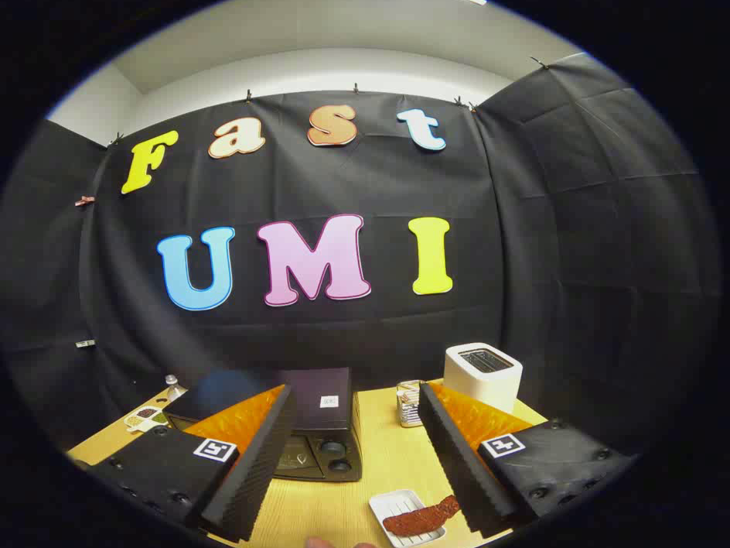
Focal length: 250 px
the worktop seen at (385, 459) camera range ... 36.3 centimeters
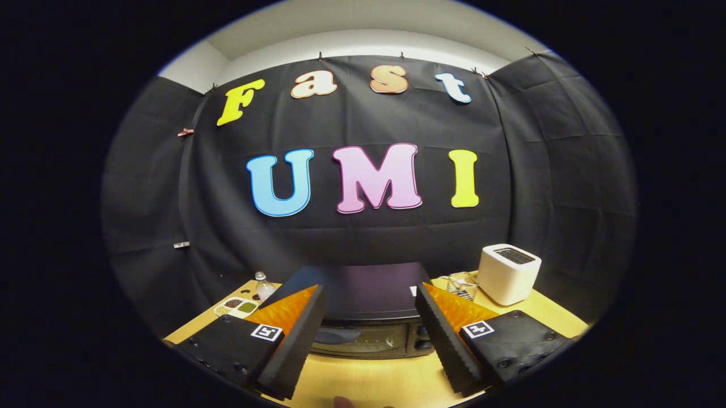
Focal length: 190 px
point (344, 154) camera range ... 72.8 centimeters
